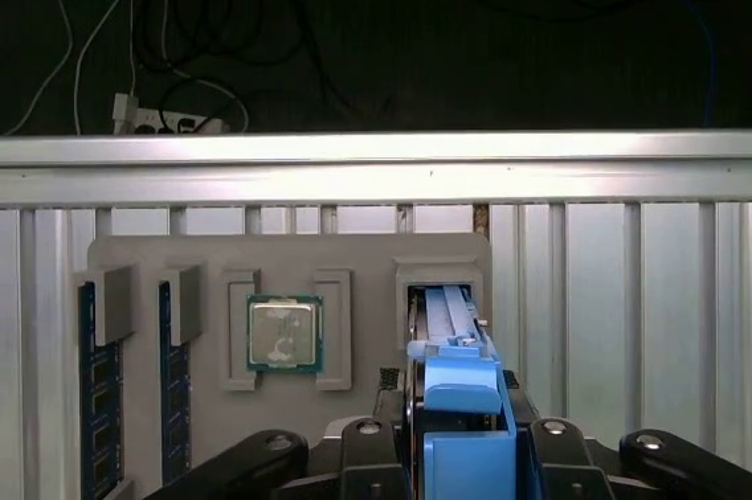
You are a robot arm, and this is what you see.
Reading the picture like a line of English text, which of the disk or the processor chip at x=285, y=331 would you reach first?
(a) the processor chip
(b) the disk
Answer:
a
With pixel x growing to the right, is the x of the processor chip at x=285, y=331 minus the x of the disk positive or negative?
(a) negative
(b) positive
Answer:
a
